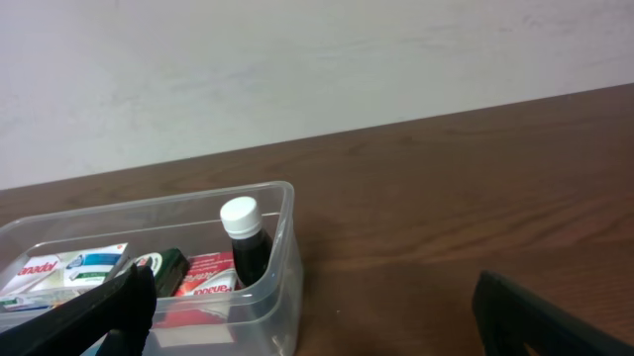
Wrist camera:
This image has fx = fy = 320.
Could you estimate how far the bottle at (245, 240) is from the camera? About 24.3 centimeters.
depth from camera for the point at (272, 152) The point at (272, 152) sits about 58.9 centimeters away.
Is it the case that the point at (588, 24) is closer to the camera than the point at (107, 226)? No.
